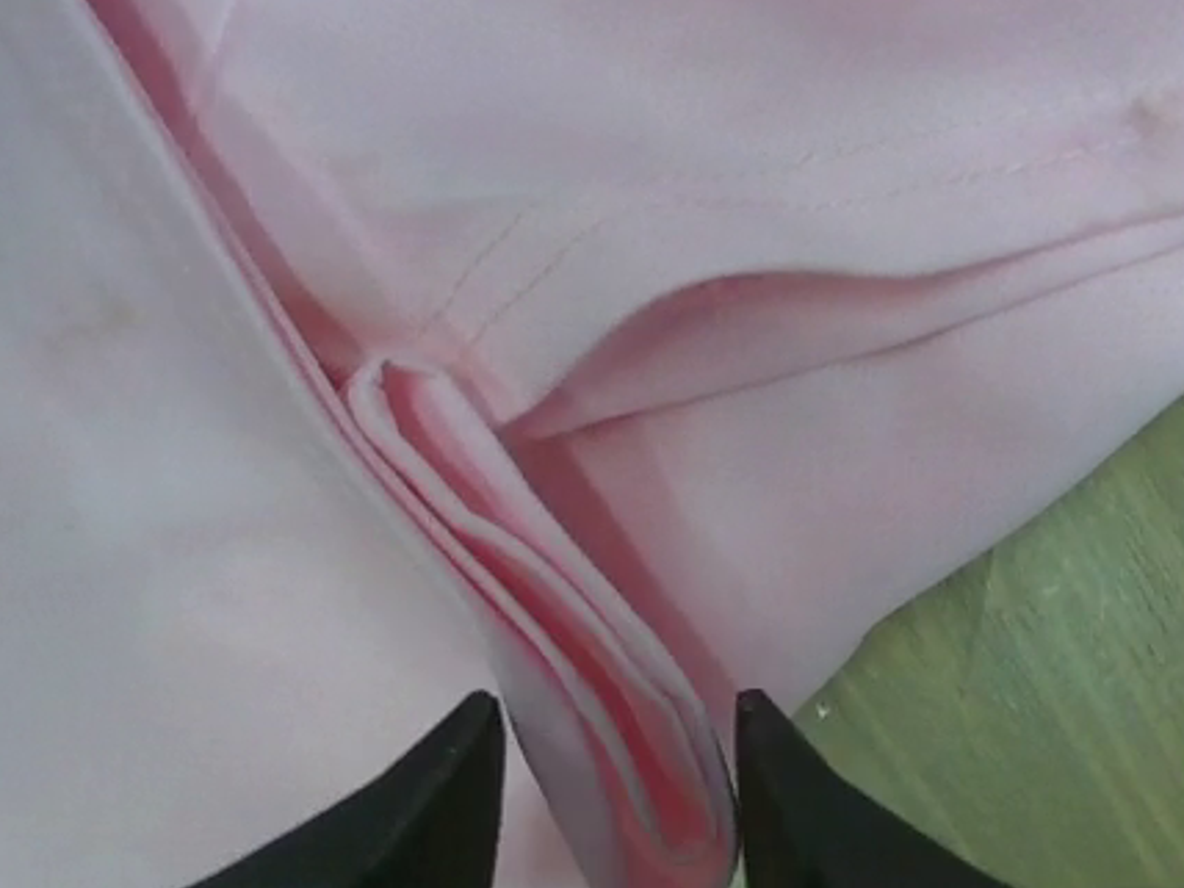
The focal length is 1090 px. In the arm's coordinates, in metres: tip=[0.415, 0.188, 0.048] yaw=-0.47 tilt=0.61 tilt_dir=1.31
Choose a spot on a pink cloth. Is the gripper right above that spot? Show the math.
Pink cloth: pixel (665, 275)
Going straight down, the gripper lands at: (616, 708)
Gap right in the image ≈ 0.006 m
Gap up in the image ≈ 0.058 m
Image right, in the arm's axes = (cos(yaw), sin(yaw)) = (cos(-0.47), sin(-0.47)) = (0.892, -0.453)
Image up, in the arm's axes = (-sin(yaw), cos(yaw)) = (0.453, 0.892)
Move = gap right * image right + gap up * image up = 0.006 * (0.892, -0.453) + 0.058 * (0.453, 0.892) = (0.032, 0.049) m
Target = tip + move = (0.415, 0.188) + (0.032, 0.049) = (0.447, 0.237) m
Distance to move = sqrt(0.032^2 + 0.049^2) = 0.059 m
Lined up (within 0.02 m)? 0.059 >= 0.02, so no
